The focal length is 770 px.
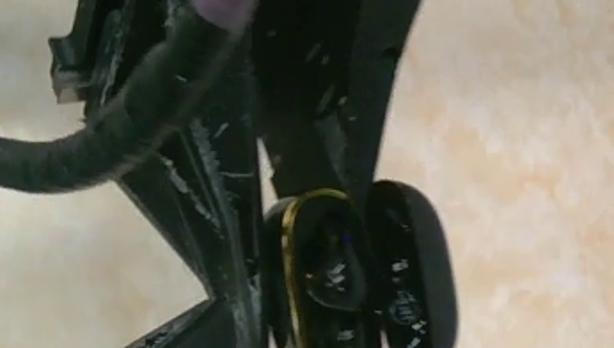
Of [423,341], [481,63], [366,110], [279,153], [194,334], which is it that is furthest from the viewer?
[481,63]

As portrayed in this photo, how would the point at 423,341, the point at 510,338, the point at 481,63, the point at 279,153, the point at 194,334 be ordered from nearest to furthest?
the point at 194,334
the point at 423,341
the point at 279,153
the point at 510,338
the point at 481,63

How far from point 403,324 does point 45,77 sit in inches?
16.21

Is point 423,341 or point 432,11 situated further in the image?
point 432,11

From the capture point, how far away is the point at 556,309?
597mm

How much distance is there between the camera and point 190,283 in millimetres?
524

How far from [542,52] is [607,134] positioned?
0.10 m

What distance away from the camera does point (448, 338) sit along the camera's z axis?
190 millimetres

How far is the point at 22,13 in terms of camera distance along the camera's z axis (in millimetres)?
552

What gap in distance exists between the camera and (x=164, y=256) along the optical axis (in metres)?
0.53

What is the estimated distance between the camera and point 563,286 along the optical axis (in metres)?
0.61

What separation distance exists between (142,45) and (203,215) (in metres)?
0.05

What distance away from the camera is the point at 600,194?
64.6cm

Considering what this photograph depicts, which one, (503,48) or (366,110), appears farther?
(503,48)

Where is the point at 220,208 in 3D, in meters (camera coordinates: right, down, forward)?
(-0.020, 0.009, 0.200)

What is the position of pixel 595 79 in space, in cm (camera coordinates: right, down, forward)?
(26.9, -9.0, 68.8)

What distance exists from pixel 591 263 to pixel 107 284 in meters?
0.38

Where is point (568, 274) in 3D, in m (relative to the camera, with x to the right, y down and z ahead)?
(0.218, 0.083, 0.611)

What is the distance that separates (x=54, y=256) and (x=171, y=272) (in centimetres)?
7.0

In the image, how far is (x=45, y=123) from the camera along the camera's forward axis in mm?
532

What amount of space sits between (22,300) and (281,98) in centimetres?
32.0

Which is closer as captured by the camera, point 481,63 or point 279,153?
point 279,153

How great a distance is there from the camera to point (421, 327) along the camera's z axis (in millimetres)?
190
